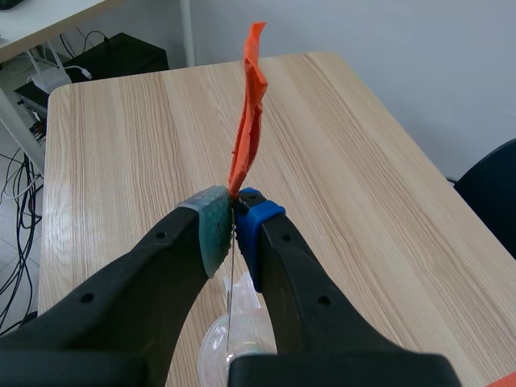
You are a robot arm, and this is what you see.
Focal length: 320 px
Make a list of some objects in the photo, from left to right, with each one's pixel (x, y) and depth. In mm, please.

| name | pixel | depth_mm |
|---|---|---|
| white power adapter | [48, 80] | 1011 |
| black box | [121, 55] | 1149 |
| clear plastic container | [251, 331] | 363 |
| black chair | [489, 187] | 556 |

